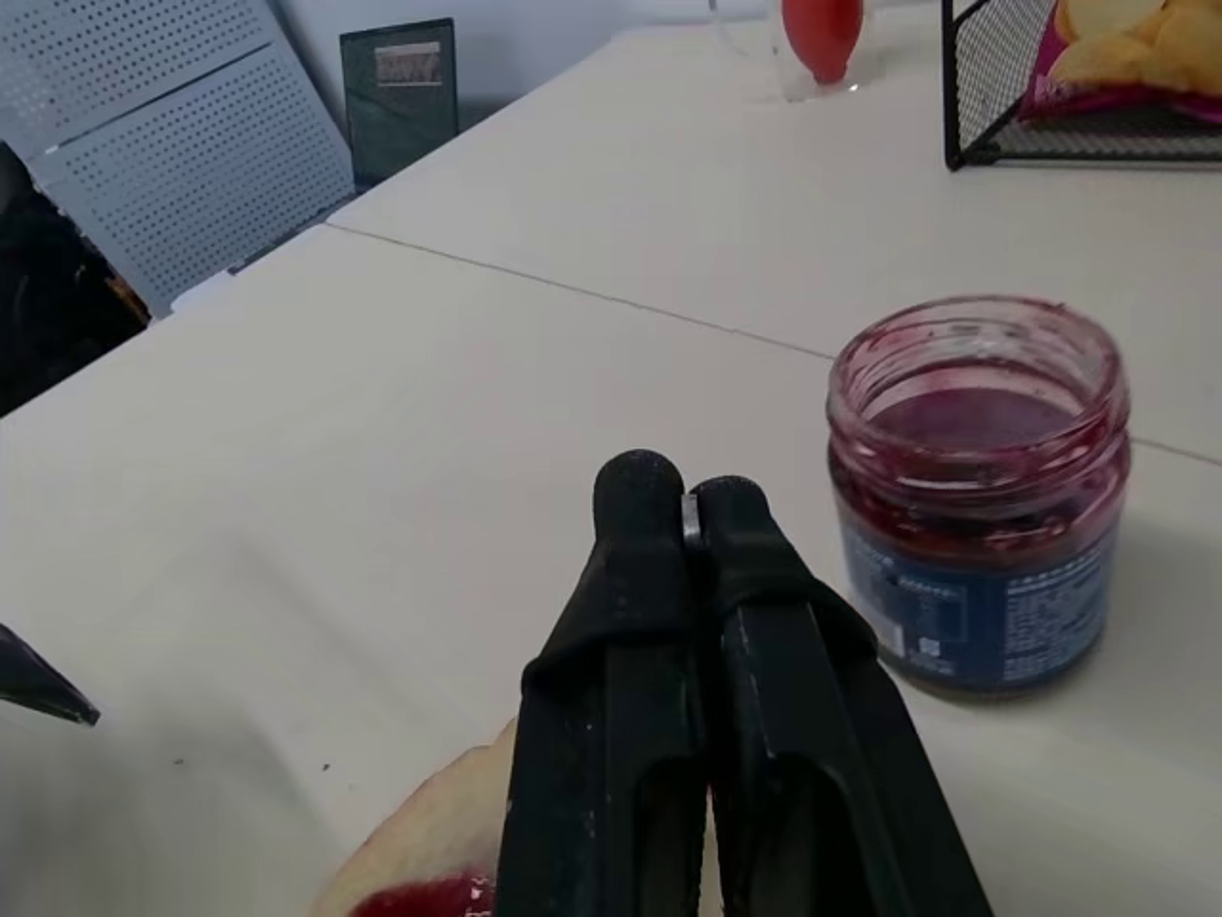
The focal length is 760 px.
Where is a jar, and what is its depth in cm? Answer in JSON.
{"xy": [1020, 524], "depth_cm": 13.7}
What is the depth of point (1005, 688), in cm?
16.8
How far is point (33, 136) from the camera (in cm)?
112.3
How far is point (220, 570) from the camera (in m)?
0.31
